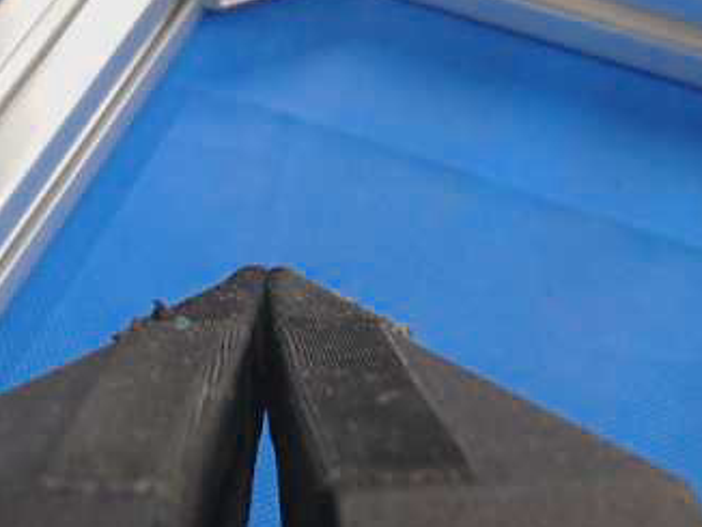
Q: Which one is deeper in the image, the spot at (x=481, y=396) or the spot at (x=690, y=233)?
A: Farther: the spot at (x=690, y=233)
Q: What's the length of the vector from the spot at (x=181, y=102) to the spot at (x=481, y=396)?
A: They're about 20.7 centimeters apart.
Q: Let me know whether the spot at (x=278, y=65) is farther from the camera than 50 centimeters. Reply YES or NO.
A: NO
